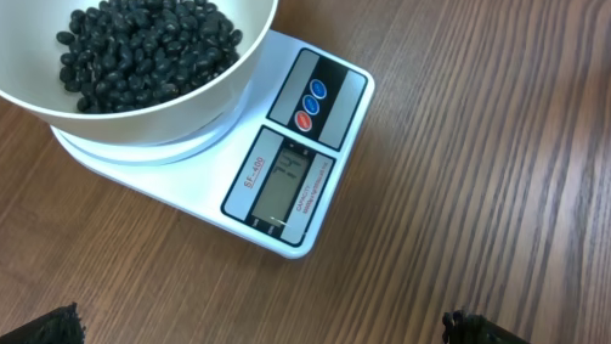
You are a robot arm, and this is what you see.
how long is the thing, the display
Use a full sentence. Based on the photo, the length of the display is estimated at 5.1cm.
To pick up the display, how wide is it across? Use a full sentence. Measured across, the display comes to 2.0cm.
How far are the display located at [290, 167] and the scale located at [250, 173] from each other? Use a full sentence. In the real scene, the display located at [290, 167] and the scale located at [250, 173] are separated by 2.7cm, point to point.
